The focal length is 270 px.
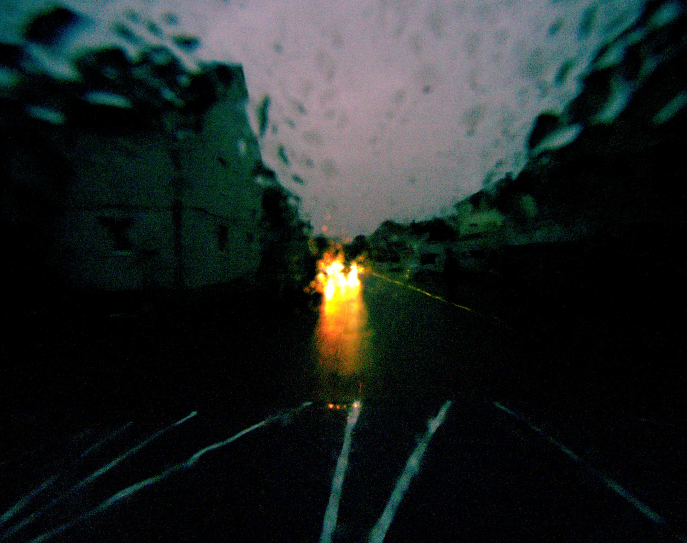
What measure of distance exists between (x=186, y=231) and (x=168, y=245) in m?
0.75

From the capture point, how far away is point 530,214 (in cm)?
1320

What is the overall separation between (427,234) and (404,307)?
39558 mm

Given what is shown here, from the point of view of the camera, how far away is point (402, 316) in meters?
8.30

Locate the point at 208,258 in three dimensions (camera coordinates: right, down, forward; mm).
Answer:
(-4975, -481, 10337)

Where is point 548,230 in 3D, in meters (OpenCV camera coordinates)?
(9.18, -1.80, 11.66)

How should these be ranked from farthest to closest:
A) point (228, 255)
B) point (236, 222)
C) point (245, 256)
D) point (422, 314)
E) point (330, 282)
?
point (330, 282), point (245, 256), point (236, 222), point (228, 255), point (422, 314)

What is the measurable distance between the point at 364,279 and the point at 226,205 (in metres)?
15.8

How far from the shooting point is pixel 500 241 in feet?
62.2

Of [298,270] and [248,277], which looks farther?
[248,277]

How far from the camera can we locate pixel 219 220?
11.3 m

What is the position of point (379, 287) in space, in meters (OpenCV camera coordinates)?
(2.32, 1.05, 17.44)

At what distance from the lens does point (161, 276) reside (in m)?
9.36

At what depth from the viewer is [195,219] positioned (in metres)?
9.50

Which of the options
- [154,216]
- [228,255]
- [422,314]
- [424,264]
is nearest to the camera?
[422,314]

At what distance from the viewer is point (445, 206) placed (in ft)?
213

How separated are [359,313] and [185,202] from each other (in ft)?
22.2

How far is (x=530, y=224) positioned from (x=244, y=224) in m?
14.5

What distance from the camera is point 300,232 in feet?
124

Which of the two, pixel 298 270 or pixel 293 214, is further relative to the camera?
pixel 293 214

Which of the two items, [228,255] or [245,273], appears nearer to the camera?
[228,255]

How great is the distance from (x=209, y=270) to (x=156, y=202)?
2773 millimetres

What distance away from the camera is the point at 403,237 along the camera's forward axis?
185 ft
